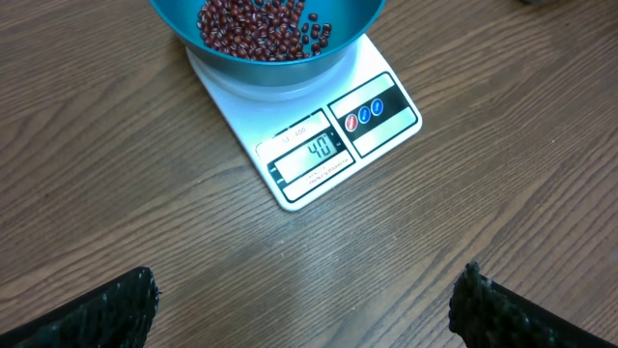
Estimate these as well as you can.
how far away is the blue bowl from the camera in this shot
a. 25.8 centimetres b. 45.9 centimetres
a
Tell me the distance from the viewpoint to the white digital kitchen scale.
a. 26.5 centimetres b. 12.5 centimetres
a
